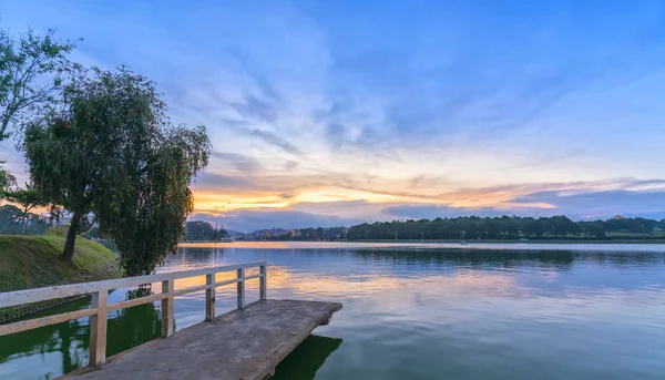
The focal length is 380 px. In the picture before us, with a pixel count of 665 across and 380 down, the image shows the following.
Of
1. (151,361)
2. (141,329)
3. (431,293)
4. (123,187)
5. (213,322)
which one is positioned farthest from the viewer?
(431,293)

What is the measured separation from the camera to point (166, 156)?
14.4 metres

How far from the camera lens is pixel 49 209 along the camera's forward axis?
15656 mm

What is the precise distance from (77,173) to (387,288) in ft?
47.6

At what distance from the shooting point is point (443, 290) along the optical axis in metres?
18.8

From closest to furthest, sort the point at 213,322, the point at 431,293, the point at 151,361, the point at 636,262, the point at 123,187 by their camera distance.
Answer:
the point at 151,361
the point at 213,322
the point at 123,187
the point at 431,293
the point at 636,262

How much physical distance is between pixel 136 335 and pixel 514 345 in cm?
977

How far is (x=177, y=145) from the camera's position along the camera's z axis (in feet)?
49.4

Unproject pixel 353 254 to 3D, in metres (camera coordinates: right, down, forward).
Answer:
(3.35, 10.50, 62.78)

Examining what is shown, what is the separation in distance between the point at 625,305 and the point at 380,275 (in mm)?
14423

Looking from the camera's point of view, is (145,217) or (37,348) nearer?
(37,348)

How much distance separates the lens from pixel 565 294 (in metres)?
17.9

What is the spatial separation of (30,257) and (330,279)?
15.2 metres

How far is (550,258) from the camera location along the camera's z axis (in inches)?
1827

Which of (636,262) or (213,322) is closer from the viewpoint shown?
(213,322)

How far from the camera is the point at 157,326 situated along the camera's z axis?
38.0ft

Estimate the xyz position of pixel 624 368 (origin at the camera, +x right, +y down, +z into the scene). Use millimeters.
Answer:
(5908, 3610, 7773)

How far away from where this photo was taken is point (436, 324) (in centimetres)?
1164

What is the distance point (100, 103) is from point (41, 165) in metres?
2.89

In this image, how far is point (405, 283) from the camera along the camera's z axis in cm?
2208

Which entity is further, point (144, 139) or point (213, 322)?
point (144, 139)

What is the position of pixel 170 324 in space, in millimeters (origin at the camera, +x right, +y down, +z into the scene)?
(-3077, 2541, 7281)

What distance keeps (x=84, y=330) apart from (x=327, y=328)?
6.68m
